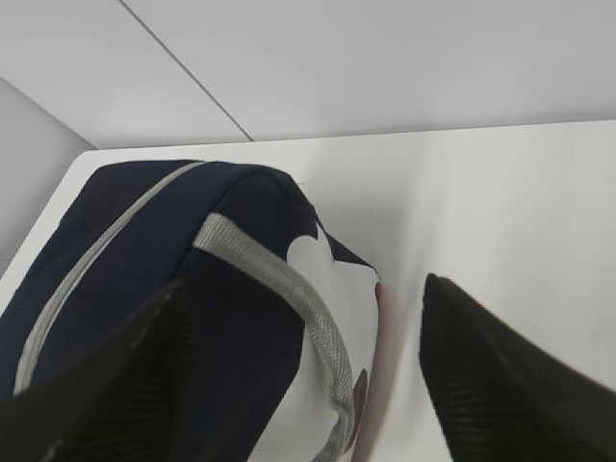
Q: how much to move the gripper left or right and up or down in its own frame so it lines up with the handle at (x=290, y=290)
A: Move the gripper 0.6 centimetres left and 5.6 centimetres down.
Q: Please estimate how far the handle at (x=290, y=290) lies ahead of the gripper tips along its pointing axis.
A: Estimated 9.4 centimetres.
